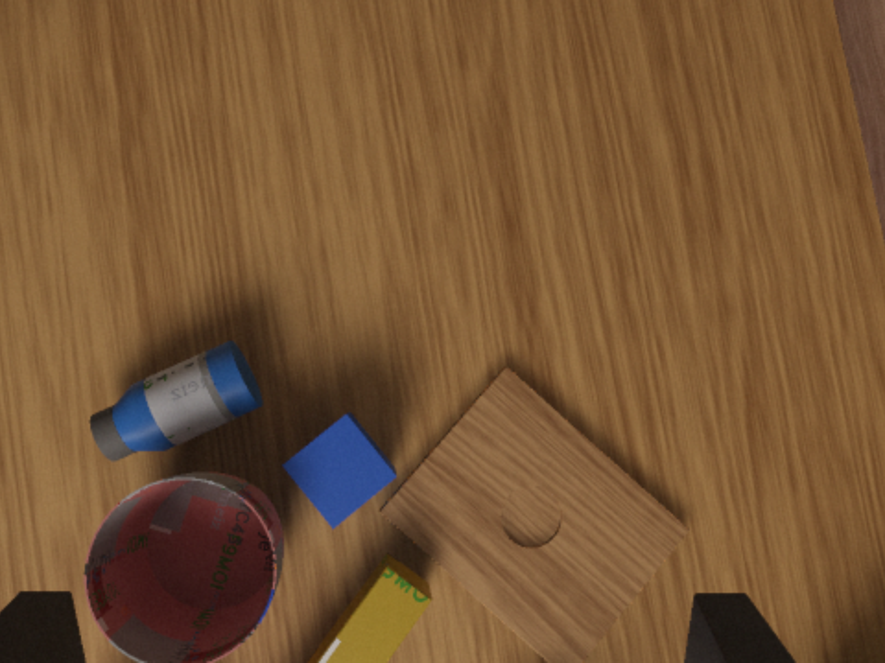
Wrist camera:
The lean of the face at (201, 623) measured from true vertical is 8°.
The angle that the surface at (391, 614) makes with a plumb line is 90°.
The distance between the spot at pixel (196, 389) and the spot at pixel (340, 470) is 9.1 cm.
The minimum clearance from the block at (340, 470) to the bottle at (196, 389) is 3.4 cm.
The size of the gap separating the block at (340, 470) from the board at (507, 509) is 0.9 cm.
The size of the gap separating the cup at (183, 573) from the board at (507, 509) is 5.7 cm.
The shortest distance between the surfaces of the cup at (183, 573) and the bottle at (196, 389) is 1.7 cm.
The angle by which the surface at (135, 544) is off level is 81°.
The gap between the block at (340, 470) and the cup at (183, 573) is 2.0 cm.
